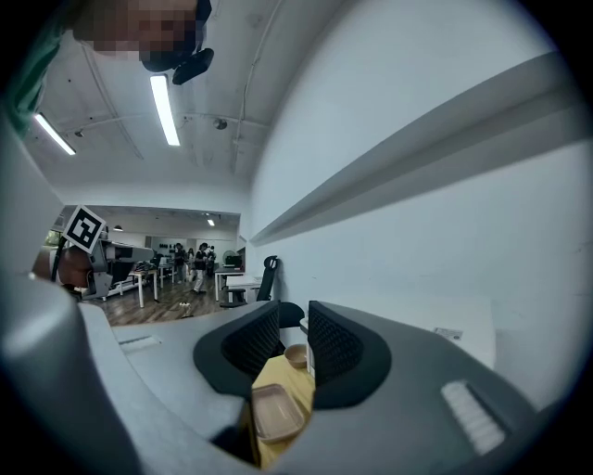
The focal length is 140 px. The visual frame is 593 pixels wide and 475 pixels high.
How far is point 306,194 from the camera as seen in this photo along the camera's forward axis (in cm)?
85.2

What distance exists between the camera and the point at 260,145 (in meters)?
2.419

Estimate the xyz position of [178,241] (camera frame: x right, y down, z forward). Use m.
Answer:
(-4.336, 0.346, 4.460)

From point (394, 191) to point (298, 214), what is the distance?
836 mm

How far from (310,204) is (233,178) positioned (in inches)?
118.17

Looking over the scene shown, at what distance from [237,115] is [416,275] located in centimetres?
273.2

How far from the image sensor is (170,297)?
9.376 feet

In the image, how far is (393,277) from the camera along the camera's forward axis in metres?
0.492

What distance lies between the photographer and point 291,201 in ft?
3.435

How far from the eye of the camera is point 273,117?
183.0 centimetres

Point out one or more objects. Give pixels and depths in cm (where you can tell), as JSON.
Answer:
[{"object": "small bowl", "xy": [296, 355], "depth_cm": 47.6}, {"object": "shallow brown tray", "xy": [276, 413]}]

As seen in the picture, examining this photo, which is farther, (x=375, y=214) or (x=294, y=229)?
(x=294, y=229)

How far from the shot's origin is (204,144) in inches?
90.30

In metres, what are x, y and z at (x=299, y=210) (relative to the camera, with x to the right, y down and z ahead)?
(0.059, -0.184, 1.131)

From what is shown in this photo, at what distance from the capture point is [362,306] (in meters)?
0.598

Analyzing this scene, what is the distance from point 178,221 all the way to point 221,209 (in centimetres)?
287.1
